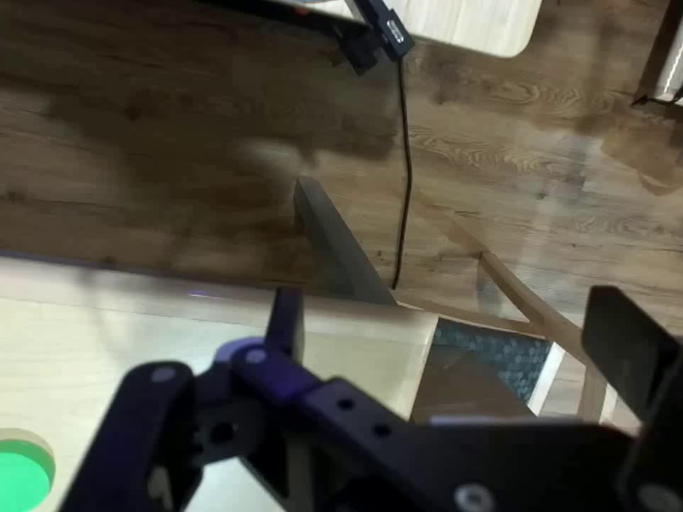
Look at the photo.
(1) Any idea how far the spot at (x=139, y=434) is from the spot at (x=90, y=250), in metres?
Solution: Approx. 1.28 m.
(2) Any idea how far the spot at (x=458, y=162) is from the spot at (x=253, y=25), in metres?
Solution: Approx. 0.58 m.
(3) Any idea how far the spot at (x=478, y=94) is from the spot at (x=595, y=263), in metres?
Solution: Approx. 0.61 m.
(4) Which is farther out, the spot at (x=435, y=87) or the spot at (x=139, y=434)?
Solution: The spot at (x=435, y=87).
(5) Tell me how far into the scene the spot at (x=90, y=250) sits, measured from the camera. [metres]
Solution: Approx. 1.25 m.
